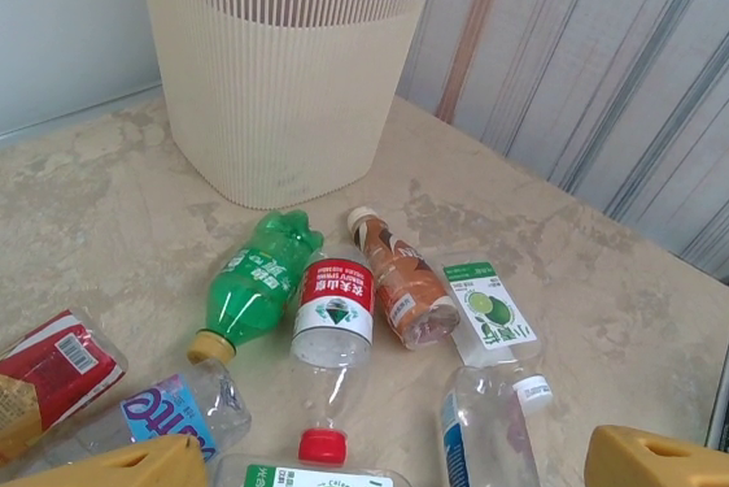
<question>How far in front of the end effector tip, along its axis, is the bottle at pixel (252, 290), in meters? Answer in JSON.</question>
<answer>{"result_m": 0.269}</answer>
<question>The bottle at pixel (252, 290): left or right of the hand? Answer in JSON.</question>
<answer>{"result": "left"}</answer>
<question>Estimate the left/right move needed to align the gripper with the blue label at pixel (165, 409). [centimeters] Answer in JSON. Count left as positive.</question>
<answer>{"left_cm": 13.3}</answer>
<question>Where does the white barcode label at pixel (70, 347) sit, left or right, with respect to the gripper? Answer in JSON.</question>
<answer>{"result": "left"}</answer>
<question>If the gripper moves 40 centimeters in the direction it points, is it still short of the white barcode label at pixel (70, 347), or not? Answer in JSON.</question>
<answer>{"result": false}</answer>
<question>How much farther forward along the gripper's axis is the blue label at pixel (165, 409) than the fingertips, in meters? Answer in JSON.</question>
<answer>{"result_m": 0.160}</answer>
